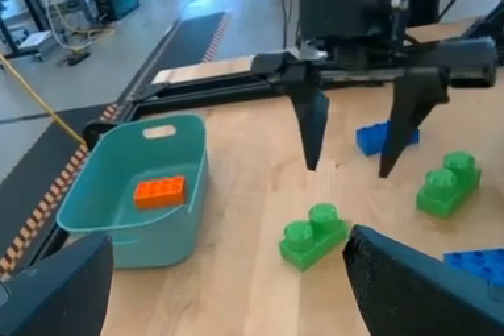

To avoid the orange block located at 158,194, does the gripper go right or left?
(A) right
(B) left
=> A
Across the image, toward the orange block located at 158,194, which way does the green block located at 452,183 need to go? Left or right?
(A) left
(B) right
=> A
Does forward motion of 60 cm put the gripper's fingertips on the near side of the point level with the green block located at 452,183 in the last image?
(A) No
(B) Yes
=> A
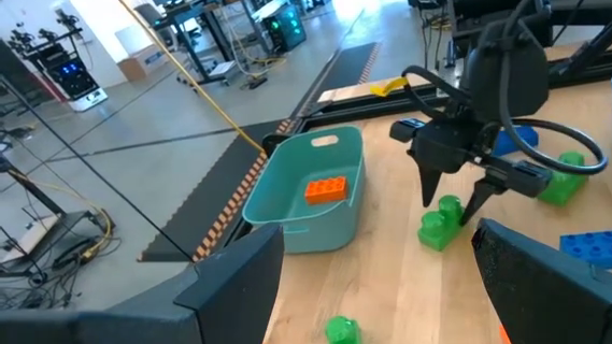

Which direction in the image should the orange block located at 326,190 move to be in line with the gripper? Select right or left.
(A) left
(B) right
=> B
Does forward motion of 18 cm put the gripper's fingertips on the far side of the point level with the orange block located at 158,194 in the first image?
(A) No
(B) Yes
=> A
